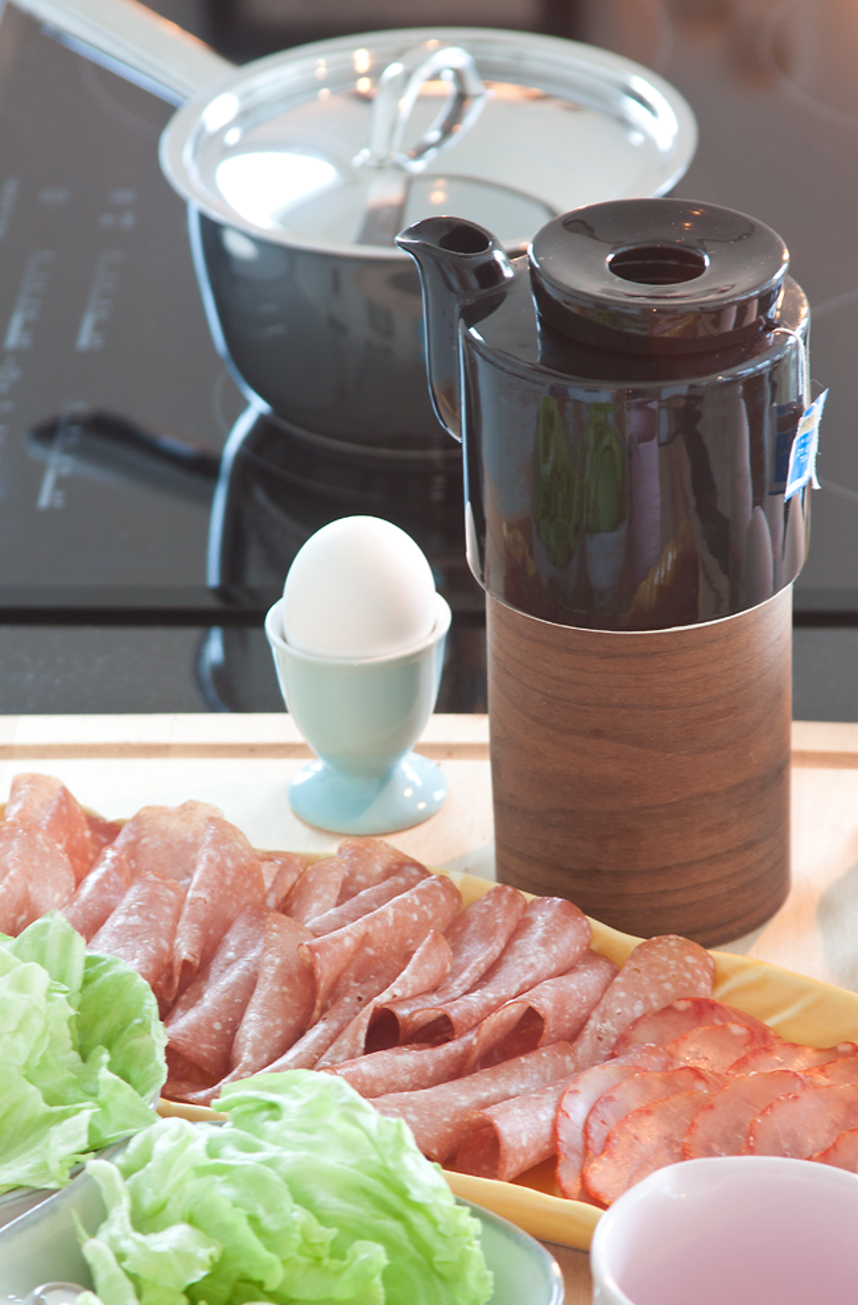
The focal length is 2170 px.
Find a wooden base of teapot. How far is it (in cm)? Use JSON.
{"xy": [646, 768], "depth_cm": 57.1}
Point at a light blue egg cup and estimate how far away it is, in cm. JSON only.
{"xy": [363, 732], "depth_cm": 64.0}
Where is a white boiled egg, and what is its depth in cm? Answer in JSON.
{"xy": [358, 592], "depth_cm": 61.6}
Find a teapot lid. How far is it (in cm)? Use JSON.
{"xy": [659, 276], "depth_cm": 54.0}
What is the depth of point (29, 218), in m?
1.004
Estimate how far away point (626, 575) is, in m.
0.543
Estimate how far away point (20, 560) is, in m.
0.796
